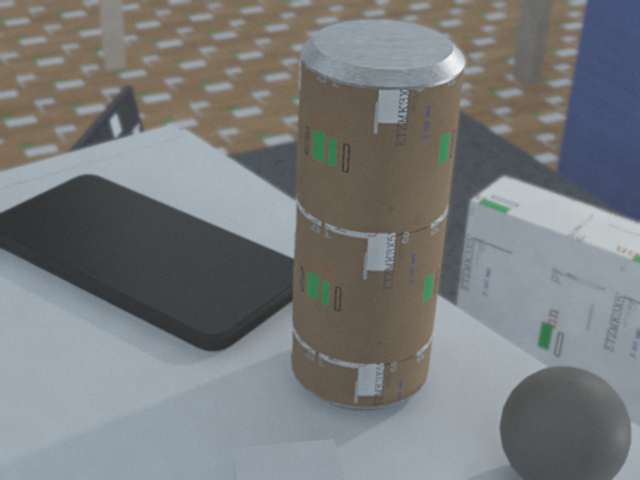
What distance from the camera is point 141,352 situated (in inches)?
15.88

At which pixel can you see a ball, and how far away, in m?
[565,426], 0.321 m

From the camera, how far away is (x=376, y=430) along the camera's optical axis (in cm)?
37.0

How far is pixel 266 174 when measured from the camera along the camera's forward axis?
4.668 ft

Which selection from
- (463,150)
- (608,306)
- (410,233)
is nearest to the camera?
(410,233)

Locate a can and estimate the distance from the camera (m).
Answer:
[371, 207], 0.329 m

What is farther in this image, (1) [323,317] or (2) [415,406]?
(2) [415,406]

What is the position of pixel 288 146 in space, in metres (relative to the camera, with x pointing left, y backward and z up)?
(0.046, -1.500, 0.137)

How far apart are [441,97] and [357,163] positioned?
0.033 m

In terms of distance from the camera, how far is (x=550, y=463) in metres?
0.323

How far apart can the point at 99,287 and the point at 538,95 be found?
3.103 metres

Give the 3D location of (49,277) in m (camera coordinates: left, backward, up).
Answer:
(0.118, -0.446, -0.016)

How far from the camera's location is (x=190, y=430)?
36.6 centimetres

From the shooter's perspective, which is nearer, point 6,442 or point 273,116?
point 6,442

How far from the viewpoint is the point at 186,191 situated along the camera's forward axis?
20.33 inches

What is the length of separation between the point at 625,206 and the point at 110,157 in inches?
52.10

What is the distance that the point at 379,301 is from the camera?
349mm

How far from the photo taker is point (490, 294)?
797mm

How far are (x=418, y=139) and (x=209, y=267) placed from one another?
15.2 centimetres
